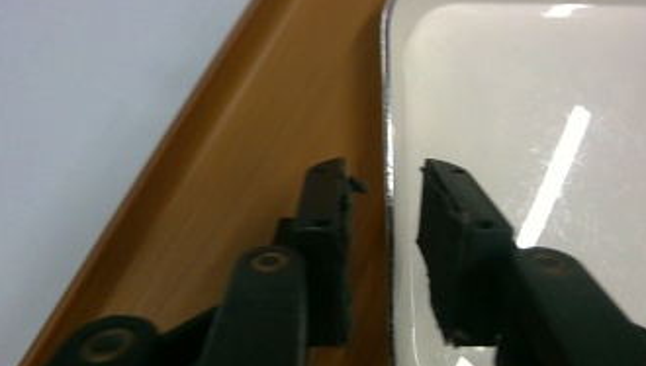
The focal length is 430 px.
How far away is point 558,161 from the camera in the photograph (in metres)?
0.137

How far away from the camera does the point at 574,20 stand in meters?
0.147

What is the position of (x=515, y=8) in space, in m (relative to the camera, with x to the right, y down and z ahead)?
(0.069, -0.063, 0.148)

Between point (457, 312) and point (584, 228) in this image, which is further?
point (584, 228)

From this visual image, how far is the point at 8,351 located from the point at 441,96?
15.9cm

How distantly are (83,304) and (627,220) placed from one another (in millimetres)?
171

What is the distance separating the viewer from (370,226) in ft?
0.443

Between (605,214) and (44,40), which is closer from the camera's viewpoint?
(605,214)

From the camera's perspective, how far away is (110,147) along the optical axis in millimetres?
147

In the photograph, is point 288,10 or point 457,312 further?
point 288,10

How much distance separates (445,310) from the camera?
0.083 metres

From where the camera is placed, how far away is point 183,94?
0.150 m

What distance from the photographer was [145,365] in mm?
56

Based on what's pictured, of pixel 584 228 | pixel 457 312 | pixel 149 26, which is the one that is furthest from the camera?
pixel 149 26

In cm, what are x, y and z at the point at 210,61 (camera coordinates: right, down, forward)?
(-3.9, -4.3, 15.2)

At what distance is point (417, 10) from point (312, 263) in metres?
0.106

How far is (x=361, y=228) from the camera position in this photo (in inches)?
5.31

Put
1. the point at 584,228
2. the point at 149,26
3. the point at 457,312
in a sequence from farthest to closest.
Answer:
the point at 149,26
the point at 584,228
the point at 457,312

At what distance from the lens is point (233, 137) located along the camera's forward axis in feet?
0.465

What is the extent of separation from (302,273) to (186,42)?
0.115m

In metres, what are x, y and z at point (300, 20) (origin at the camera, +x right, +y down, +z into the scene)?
(-0.008, -0.057, 0.149)

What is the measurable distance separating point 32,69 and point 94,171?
45mm
